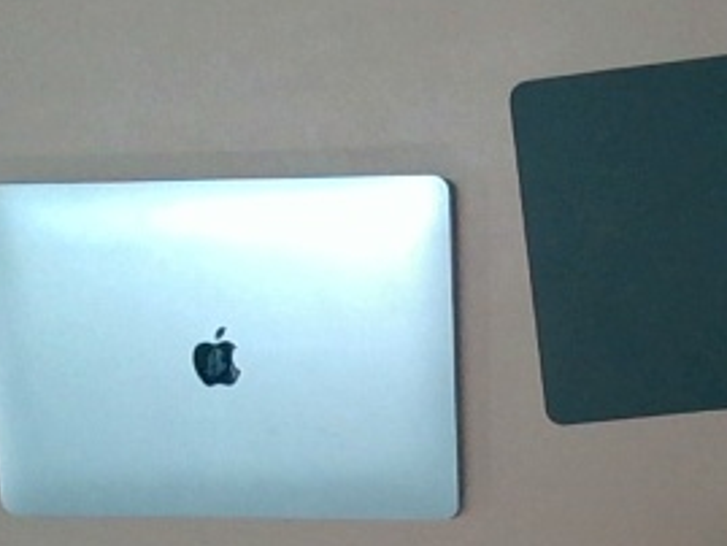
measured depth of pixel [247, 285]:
67.8 centimeters
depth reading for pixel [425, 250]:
64.7 centimeters
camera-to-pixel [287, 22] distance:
67.3 centimeters
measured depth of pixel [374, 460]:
66.1 centimeters
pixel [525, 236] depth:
63.8 centimeters
